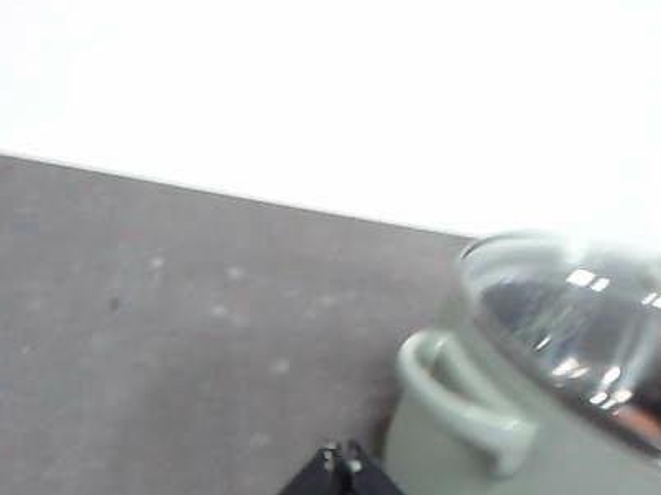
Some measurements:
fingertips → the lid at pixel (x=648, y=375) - 32 centimetres.
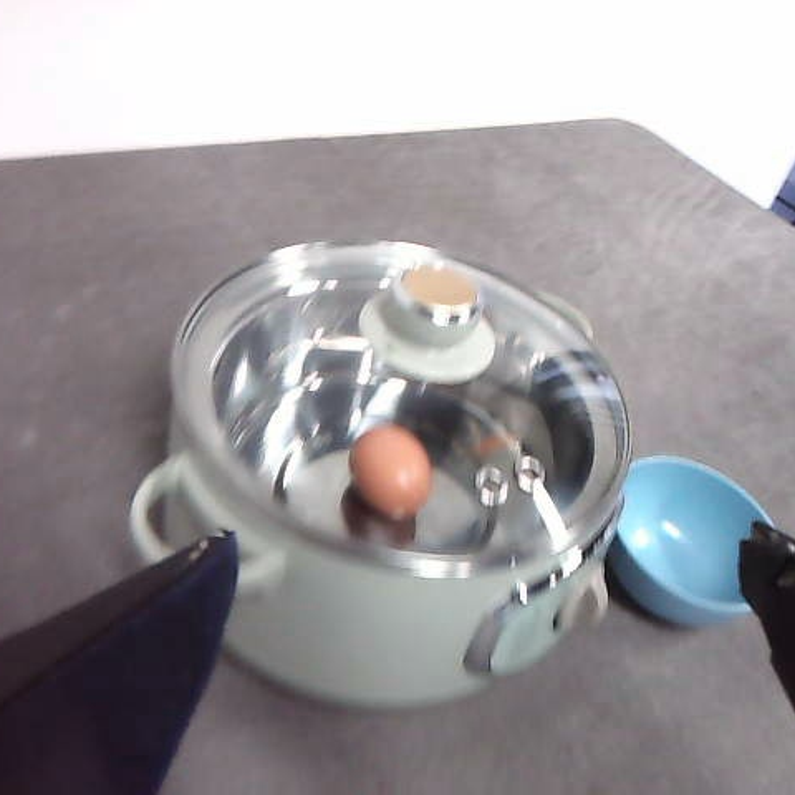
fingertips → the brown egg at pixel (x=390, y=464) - 30 centimetres.
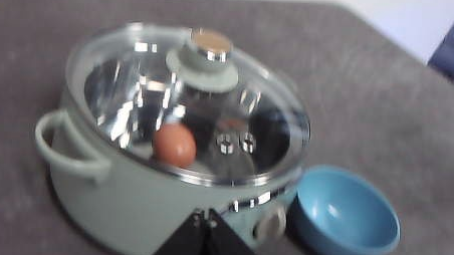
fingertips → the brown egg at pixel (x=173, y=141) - 33 centimetres.
